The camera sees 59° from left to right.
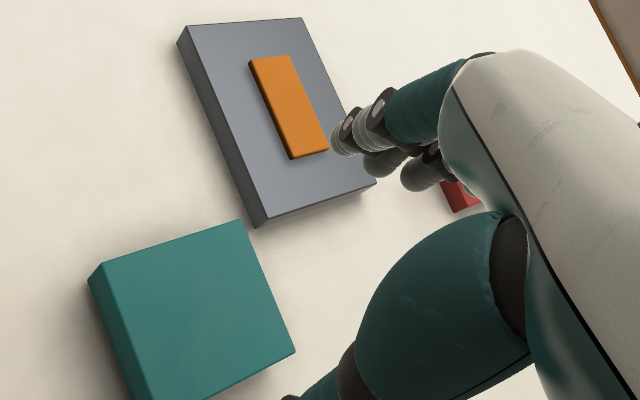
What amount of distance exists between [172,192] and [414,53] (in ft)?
1.108

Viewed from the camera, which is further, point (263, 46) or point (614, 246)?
point (263, 46)

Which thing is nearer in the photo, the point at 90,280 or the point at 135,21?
the point at 90,280

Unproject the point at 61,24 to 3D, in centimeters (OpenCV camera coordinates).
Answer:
(-19.3, -13.1, 42.4)

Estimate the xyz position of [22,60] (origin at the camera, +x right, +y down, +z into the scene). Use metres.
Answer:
(-0.209, -0.098, 0.399)

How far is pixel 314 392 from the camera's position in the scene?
0.453ft

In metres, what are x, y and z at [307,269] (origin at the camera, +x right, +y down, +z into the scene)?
(-0.010, 0.057, 0.463)

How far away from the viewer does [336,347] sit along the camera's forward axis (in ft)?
1.483

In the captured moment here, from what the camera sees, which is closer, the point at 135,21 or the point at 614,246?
the point at 614,246

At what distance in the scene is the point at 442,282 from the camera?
99mm

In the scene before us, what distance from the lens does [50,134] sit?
392mm

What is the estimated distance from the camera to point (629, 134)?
0.097 meters

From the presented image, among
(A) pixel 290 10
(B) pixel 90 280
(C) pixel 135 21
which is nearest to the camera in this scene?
(B) pixel 90 280

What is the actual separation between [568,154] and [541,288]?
0.025 meters

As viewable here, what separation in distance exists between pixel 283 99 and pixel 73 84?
0.520 ft

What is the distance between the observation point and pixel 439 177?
221 mm

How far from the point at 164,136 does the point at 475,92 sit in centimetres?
35.0

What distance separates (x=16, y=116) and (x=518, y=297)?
38.3 cm

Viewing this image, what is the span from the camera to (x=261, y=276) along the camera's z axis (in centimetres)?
38.9

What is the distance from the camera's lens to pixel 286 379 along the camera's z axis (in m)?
0.421

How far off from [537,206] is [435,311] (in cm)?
2.5

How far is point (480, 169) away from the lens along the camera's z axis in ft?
0.369

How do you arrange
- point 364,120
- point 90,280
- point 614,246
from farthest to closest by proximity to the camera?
point 90,280 > point 364,120 > point 614,246
